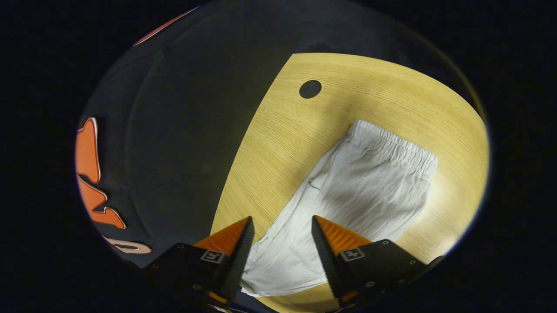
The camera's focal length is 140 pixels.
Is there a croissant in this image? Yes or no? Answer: No
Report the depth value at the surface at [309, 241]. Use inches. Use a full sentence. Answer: The surface at [309, 241] has a depth from the camera of 8.7 inches.
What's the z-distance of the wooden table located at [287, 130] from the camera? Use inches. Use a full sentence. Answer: The distance from the camera to the wooden table located at [287, 130] is 12.1 inches.
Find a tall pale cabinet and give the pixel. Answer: I'd need a view that shows the tall pale cabinet, and this one doesn't.
